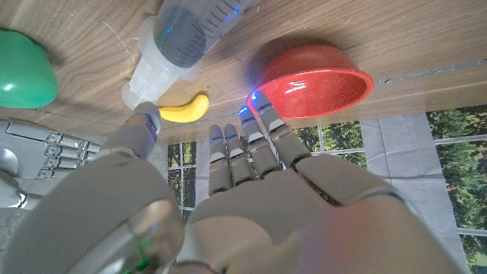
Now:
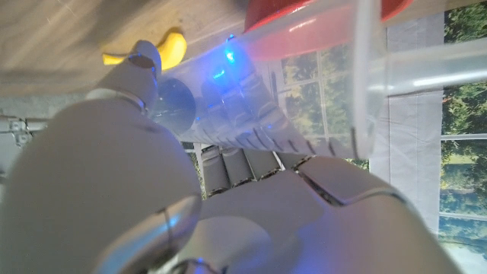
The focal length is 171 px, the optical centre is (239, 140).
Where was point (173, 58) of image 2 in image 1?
[195, 114]
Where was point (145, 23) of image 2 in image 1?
[182, 85]
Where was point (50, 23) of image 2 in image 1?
[120, 75]
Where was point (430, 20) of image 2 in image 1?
[415, 117]
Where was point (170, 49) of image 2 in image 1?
[195, 106]
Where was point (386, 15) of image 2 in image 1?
[361, 97]
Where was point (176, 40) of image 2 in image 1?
[201, 100]
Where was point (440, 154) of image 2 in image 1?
[462, 251]
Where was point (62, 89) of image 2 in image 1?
[98, 130]
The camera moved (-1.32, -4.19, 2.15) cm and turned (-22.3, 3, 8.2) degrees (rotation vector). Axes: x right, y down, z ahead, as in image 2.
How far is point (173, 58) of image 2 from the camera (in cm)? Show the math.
Match in image 1: (195, 114)
Lens distortion: small, but non-square pixels can throw off triangulation
Depth by eye ≈ 29.1 cm
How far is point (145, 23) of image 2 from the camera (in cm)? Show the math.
Match in image 1: (182, 85)
Lens distortion: small, but non-square pixels can throw off triangulation
Depth by eye ≈ 22.6 cm
